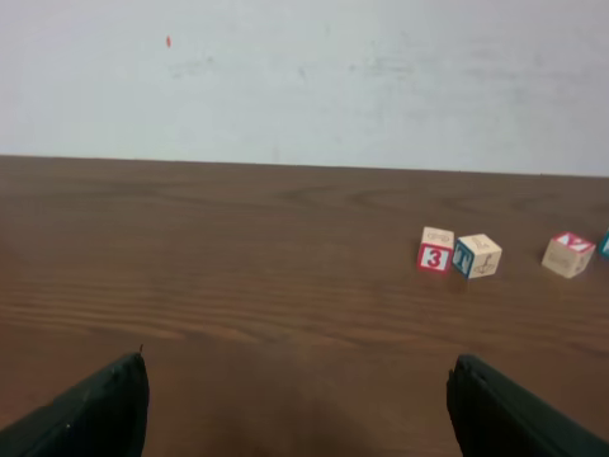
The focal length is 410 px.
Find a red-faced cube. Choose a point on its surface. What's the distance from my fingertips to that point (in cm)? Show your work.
Where the fingertips would meet: pixel (295, 375), depth ≈ 9.5 cm
Red-faced cube: pixel (437, 239), depth ≈ 39.1 cm
Forward = object depth - fingertip depth = 39.1 - 9.5 = 29.6 cm
Right of the fingertips ≈ 13.1 cm
Down from the fingertips ≈ -2.4 cm
Distance = √(forward² + right² + down²) = √(29.6² + 13.1² + (-2.4)²) = 32.5 cm
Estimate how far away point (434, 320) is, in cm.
34.1
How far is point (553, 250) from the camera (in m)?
0.394
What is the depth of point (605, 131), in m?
0.559
